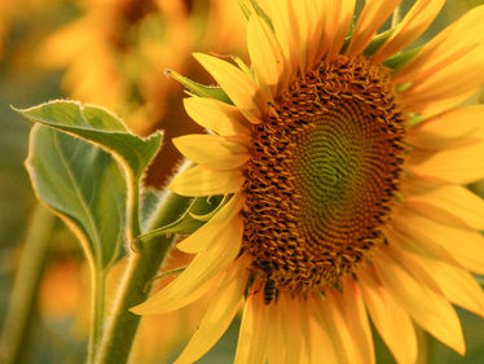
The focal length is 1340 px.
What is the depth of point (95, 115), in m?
0.433
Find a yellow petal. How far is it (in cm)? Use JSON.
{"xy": [471, 68], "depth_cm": 46.3}
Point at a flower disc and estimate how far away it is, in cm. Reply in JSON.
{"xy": [321, 174], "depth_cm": 46.0}
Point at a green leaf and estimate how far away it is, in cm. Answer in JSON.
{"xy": [99, 131], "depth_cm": 41.3}
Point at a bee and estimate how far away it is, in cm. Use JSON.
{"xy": [268, 283], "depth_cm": 46.5}
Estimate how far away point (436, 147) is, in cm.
48.5
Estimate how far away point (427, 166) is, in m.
0.488
